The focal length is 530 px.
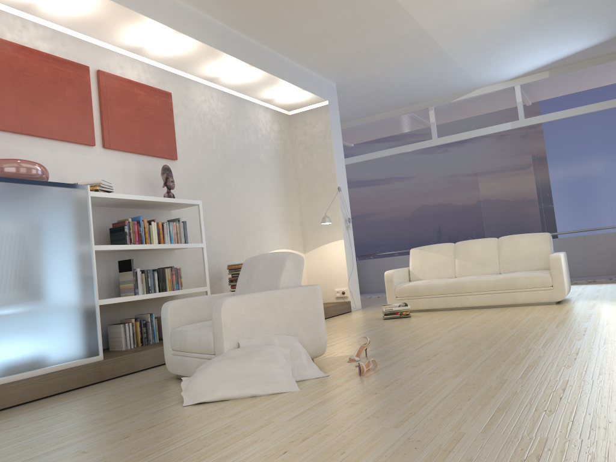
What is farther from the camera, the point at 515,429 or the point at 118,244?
the point at 118,244

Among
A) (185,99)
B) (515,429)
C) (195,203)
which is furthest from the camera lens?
(185,99)

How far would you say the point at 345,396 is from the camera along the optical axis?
2867 mm

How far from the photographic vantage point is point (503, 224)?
9.36 m

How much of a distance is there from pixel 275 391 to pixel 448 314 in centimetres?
366

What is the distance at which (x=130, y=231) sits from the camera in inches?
195

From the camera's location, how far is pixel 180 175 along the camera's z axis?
6.19m

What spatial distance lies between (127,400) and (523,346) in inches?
106

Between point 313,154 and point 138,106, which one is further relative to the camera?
point 313,154

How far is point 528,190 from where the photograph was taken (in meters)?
9.15

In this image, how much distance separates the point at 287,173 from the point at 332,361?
15.4ft

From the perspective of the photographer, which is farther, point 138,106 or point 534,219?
point 534,219

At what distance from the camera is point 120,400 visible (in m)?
3.39

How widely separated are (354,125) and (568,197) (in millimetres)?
4209

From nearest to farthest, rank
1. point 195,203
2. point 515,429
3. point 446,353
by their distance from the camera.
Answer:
point 515,429 → point 446,353 → point 195,203

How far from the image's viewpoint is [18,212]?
3.76 meters

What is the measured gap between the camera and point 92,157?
204 inches

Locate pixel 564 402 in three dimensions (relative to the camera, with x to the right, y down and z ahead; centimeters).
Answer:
(112, 75, 233)

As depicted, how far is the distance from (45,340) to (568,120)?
8.40m

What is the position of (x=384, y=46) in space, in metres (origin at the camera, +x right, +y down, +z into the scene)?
(1.04, -2.50, 7.21)

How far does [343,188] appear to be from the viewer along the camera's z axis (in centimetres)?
825

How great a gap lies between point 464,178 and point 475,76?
6775 millimetres

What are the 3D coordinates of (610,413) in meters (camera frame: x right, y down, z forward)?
(1.20, 0.72, 2.12)
